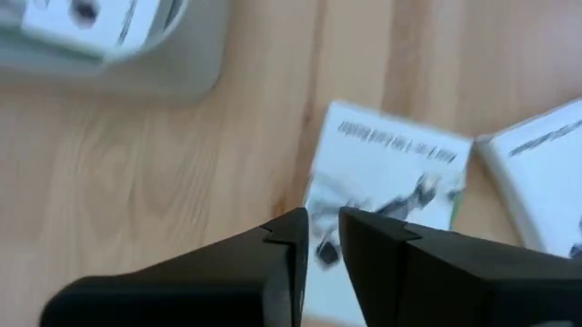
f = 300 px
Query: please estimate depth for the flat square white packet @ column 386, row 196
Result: The depth is 16.7 centimetres.
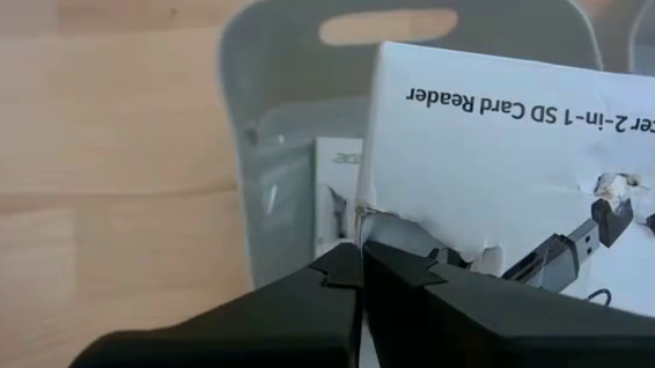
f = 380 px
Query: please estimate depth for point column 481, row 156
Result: The depth is 10.6 centimetres.
